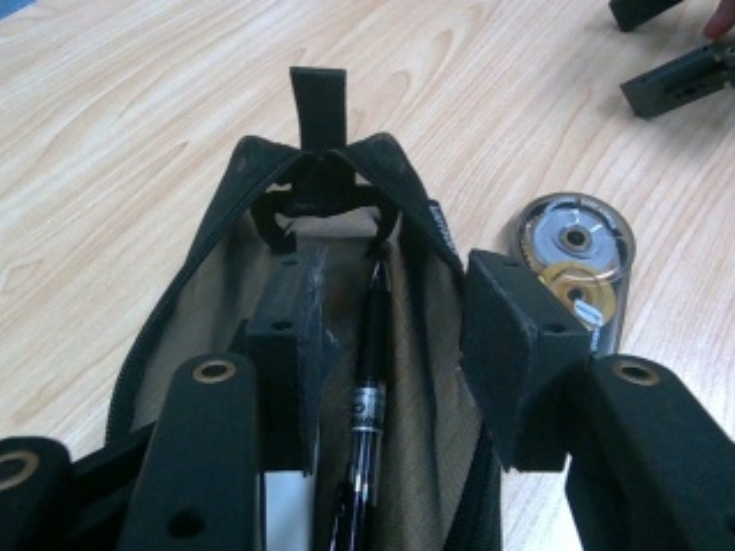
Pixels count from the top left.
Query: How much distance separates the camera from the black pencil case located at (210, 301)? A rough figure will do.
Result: Approx. 21 centimeters
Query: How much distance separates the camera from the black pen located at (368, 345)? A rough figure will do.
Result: Approx. 19 centimeters
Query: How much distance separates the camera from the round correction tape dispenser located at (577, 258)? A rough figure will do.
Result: Approx. 21 centimeters
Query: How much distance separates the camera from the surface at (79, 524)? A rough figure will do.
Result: Approx. 6 centimeters
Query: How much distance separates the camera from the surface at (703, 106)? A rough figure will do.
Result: Approx. 28 centimeters
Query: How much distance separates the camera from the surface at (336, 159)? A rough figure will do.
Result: Approx. 18 centimeters
